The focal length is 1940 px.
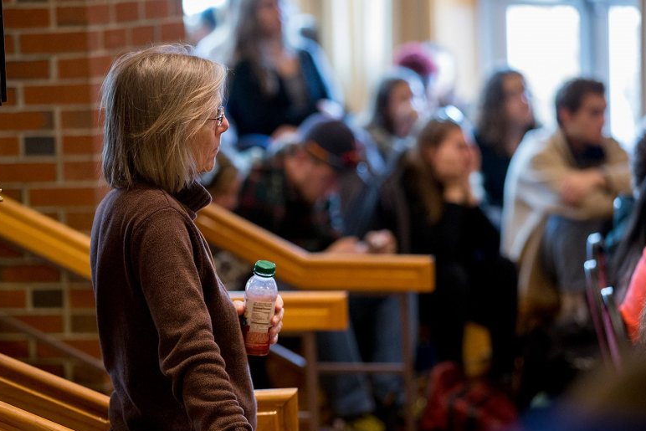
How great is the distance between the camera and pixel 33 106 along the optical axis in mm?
5667

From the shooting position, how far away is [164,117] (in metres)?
3.39

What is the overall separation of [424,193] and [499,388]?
904 mm

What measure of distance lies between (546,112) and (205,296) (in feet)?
38.2

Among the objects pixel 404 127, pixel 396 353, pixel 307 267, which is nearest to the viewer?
pixel 307 267

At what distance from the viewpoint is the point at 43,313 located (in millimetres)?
5685

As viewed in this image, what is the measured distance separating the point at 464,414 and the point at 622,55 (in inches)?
285

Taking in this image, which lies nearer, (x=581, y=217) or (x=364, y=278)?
(x=364, y=278)

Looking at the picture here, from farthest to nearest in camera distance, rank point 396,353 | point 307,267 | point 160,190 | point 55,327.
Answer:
point 396,353 > point 307,267 > point 55,327 > point 160,190

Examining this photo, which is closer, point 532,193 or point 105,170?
point 105,170

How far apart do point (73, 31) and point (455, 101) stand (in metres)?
7.47

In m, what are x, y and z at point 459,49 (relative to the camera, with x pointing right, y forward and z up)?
(1.09, 15.48, 1.32)

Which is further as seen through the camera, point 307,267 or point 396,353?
point 396,353

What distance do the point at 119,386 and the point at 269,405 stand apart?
790 millimetres

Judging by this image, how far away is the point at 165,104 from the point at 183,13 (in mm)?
3040

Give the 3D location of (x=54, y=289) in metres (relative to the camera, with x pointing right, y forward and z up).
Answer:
(-0.78, 5.67, -0.22)

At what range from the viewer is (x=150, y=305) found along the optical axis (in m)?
3.32

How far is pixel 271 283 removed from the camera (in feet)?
12.4

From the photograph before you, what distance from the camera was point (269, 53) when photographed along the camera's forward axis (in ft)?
31.9

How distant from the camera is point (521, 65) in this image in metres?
15.5

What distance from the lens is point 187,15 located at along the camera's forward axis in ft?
47.7

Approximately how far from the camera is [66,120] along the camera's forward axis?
567 cm

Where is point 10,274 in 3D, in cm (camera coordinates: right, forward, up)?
(-91, 566, -17)
